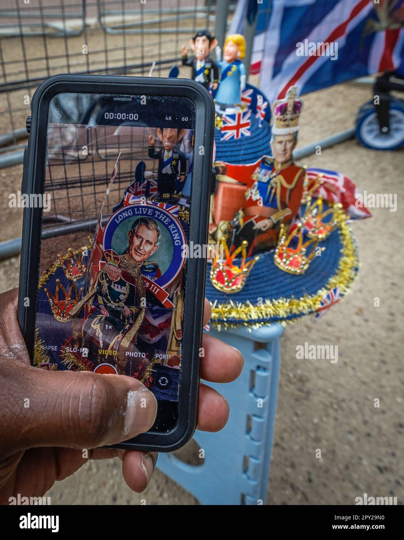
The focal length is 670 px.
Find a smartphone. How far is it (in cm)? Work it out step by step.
Pixel: (120, 236)
Endpoints: (110, 77), (134, 447)
Apparent size = √((134 − 110)² + (447 − 77)²) = 371 px
Real size ≈ 15.0 cm
Depth = focal length × real size ÷ apparent size = 670 × 15.0 ÷ 371 = 27.1 cm
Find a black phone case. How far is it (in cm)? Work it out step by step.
Pixel: (196, 228)
Endpoints: (102, 77), (172, 450)
Apparent size = √((172 − 102)² + (450 − 77)²) = 380 px
Real size ≈ 15.2 cm
Depth = focal length × real size ÷ apparent size = 670 × 15.2 ÷ 380 = 26.8 cm
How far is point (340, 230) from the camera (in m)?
0.370
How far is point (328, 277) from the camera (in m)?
0.337
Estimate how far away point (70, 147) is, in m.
0.270
